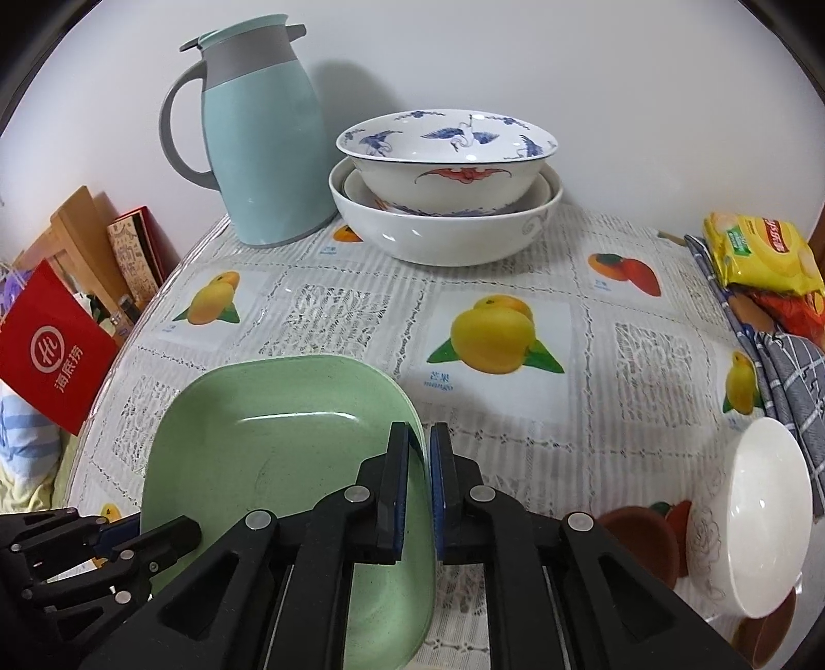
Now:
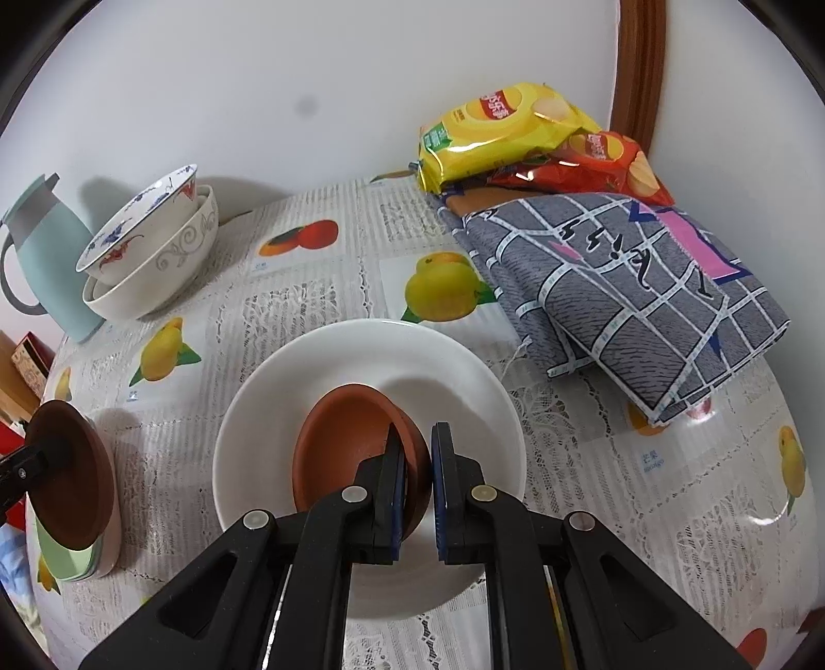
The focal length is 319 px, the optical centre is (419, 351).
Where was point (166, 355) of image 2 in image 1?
[502, 344]
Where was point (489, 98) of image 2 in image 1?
[770, 224]
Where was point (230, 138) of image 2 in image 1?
[550, 116]
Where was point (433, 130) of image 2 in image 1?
[734, 230]
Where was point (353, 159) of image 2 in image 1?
[643, 204]
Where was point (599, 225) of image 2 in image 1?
[815, 376]
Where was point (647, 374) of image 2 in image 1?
out of view
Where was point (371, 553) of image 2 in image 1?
on the gripper
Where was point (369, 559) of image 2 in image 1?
on the gripper
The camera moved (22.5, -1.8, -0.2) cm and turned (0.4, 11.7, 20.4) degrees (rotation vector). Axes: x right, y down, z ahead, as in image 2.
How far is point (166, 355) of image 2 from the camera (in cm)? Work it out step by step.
In image 1: (502, 344)
Lens distortion: too large to triangulate
Depth ≈ 21.0 cm
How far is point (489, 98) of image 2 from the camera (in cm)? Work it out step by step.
In image 1: (770, 224)
Lens distortion: too large to triangulate
Depth ≈ 24.5 cm
